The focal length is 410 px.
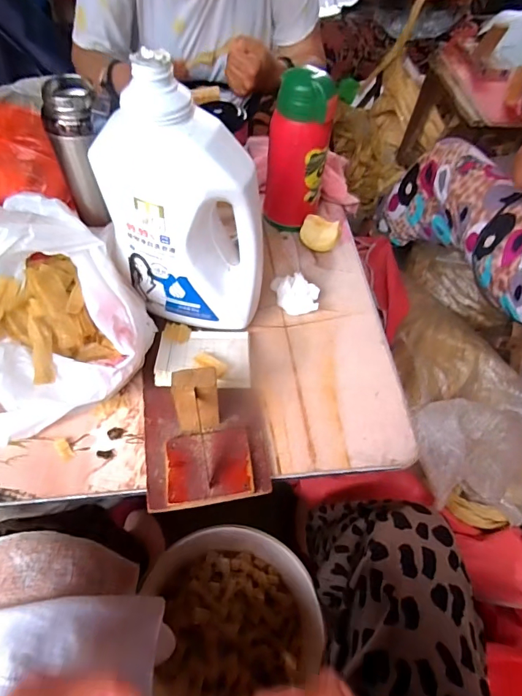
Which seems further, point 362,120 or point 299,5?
point 362,120

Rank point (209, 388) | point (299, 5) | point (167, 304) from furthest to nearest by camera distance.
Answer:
point (299, 5), point (167, 304), point (209, 388)

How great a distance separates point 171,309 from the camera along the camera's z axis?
472mm

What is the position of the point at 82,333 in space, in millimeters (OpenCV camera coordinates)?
(-182, -15, 419)

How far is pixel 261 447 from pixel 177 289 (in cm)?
18.9

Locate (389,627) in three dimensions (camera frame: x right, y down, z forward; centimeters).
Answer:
(11.3, 24.5, 36.2)

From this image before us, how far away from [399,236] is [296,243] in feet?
1.731

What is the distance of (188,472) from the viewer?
391 mm

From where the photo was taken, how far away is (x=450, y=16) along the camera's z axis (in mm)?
1306

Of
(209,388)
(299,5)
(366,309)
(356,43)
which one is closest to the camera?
(209,388)

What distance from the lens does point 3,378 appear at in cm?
37.4

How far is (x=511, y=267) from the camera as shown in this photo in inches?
29.65

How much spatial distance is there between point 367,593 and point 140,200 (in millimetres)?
421

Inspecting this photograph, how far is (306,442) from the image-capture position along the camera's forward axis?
442 millimetres

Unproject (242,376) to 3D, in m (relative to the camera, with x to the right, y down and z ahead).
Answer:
(-0.020, 0.031, 0.451)

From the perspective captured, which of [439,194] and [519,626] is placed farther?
[439,194]

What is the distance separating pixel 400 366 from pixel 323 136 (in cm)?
46.4

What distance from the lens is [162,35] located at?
32.32 inches

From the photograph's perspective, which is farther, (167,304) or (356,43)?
(356,43)

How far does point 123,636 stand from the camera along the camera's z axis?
0.404 m

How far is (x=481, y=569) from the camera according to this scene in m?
0.735

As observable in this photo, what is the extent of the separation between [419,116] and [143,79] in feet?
3.979

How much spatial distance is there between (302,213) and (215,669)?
0.667 meters
